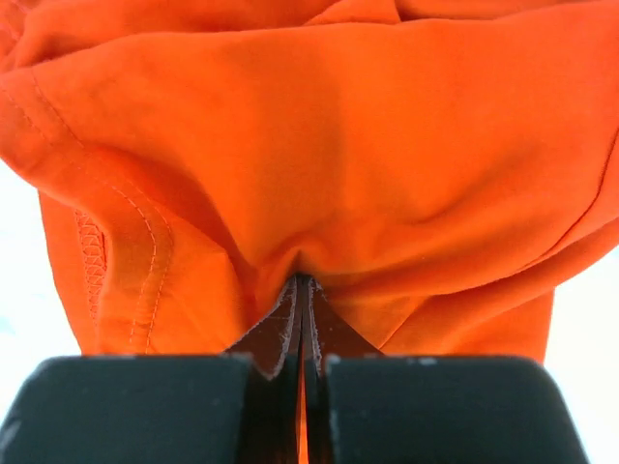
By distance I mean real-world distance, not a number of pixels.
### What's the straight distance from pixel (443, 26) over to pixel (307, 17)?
4.3 cm.

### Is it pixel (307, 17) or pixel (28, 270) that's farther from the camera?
Pixel (28, 270).

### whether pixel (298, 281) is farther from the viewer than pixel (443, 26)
Yes.

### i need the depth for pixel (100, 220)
12.5 cm.

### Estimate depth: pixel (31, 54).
12.2 cm.

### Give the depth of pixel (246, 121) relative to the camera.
12.1 cm.

